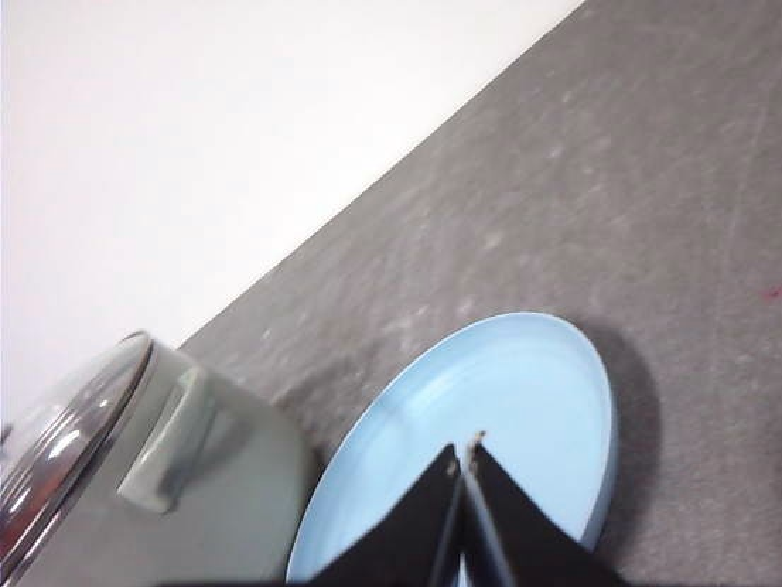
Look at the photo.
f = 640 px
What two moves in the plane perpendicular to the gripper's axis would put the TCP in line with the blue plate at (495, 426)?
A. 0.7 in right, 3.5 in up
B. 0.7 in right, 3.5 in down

B

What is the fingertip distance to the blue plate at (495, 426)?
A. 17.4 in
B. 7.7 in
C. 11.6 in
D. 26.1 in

B

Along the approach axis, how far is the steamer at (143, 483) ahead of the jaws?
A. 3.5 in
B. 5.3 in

B

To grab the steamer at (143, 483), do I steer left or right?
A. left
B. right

A

